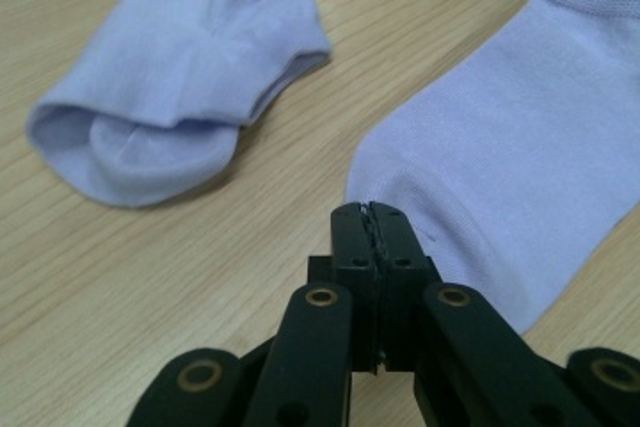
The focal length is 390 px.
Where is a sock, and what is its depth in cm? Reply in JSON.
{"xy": [520, 155], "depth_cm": 11.9}
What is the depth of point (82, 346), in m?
0.129
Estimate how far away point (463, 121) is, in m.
0.126
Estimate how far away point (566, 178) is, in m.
0.118
